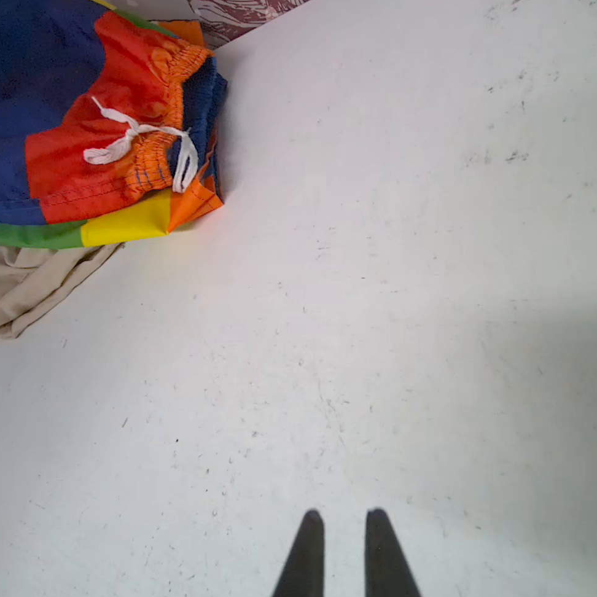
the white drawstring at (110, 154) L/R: left
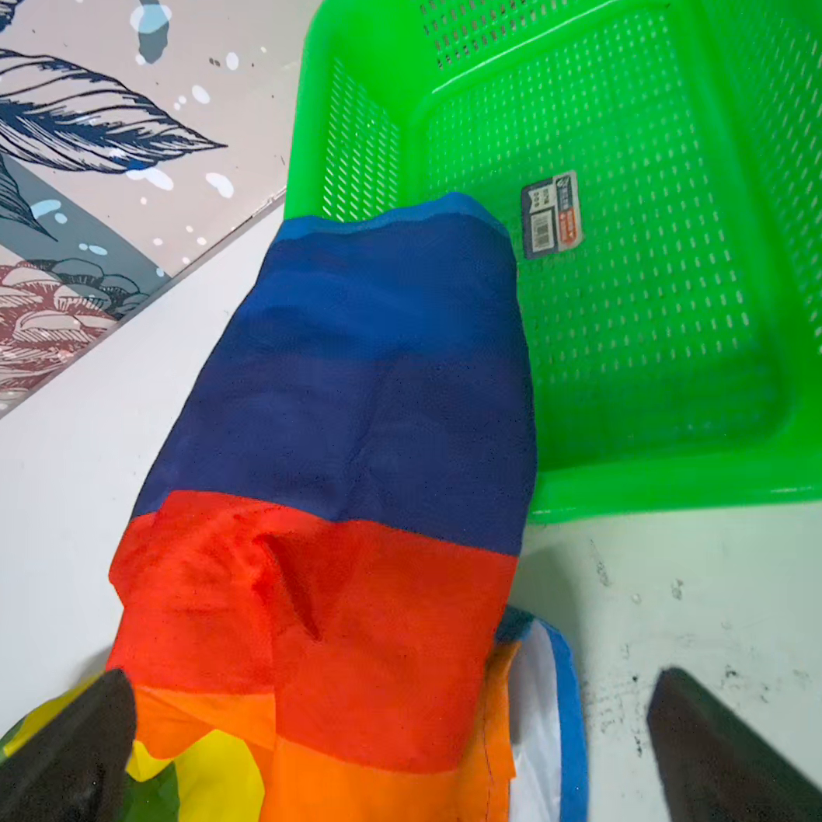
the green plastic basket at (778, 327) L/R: right
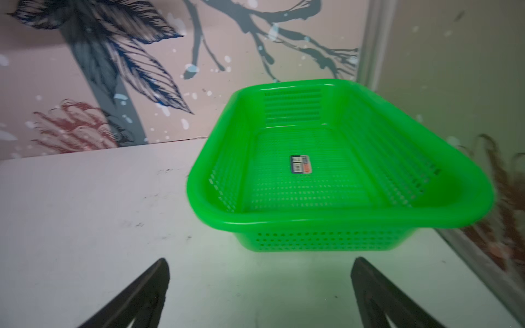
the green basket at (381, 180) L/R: right
